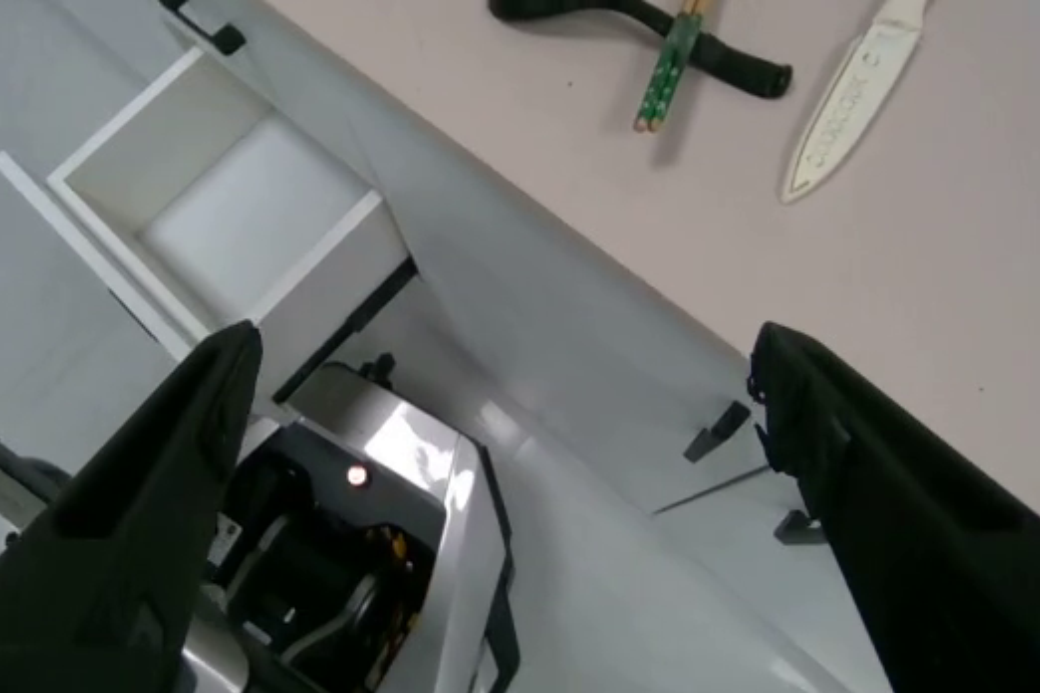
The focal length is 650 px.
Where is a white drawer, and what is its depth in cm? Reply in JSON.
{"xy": [234, 230], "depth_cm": 83.6}
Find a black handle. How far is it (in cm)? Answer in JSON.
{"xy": [228, 40], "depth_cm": 55.2}
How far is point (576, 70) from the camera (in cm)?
34.6
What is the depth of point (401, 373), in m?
1.111
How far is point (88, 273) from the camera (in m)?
1.283
